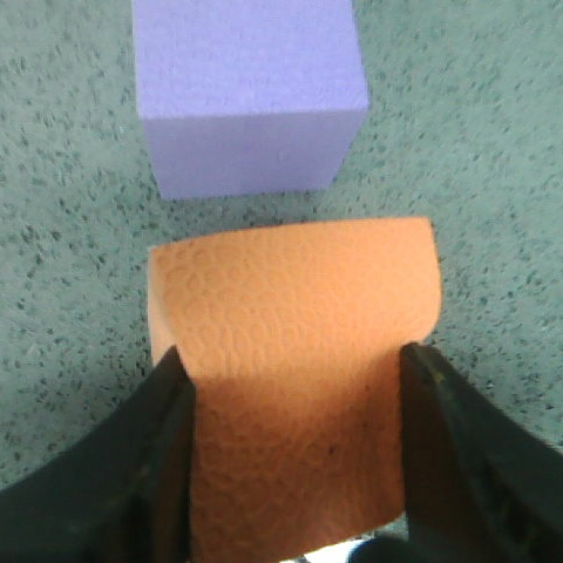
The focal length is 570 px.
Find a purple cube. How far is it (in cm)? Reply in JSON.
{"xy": [252, 93], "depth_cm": 14.9}
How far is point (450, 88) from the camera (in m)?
0.228
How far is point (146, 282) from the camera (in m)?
0.192
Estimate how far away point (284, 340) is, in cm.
10.9
